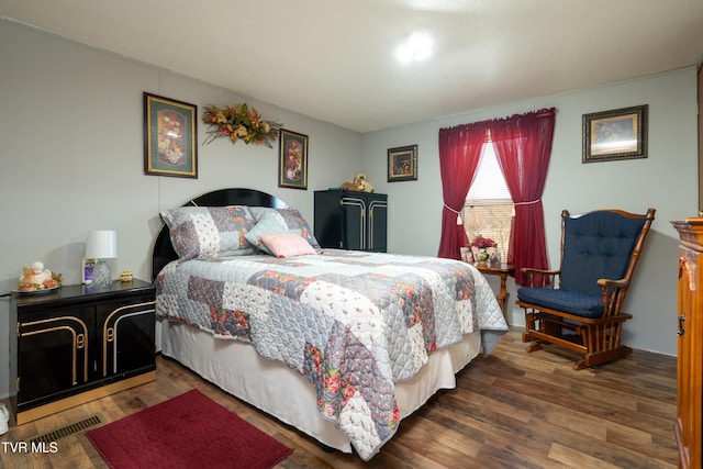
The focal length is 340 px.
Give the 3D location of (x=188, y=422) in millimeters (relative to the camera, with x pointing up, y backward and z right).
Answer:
(-1033, -1880, -898)

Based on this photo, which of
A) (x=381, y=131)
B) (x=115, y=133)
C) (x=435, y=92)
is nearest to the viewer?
(x=115, y=133)

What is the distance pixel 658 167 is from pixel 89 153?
15.2ft

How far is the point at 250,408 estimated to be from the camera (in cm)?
204

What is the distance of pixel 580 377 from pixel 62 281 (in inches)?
147

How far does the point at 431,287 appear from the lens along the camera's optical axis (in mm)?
2018

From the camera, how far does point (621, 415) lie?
1.98 m

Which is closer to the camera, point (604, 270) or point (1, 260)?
point (1, 260)

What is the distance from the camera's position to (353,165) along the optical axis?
4.93 m

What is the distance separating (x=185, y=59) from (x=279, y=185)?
5.00ft

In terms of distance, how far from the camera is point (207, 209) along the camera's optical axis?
9.63ft

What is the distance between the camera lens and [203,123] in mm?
3201

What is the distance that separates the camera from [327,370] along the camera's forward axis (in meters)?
1.49

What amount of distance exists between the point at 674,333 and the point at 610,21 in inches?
101

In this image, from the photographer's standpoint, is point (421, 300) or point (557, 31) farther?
point (557, 31)

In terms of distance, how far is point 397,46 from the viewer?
2.51 meters

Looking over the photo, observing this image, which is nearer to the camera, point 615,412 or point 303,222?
point 615,412

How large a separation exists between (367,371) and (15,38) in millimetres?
2980

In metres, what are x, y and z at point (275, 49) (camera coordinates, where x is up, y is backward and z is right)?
(1.39, -2.57, -0.57)

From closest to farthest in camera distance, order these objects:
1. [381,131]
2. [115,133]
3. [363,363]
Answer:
[363,363] → [115,133] → [381,131]

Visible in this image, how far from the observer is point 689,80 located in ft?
9.32

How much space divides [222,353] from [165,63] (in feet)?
7.69

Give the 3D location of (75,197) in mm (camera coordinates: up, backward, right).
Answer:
(268, -2453, -1984)
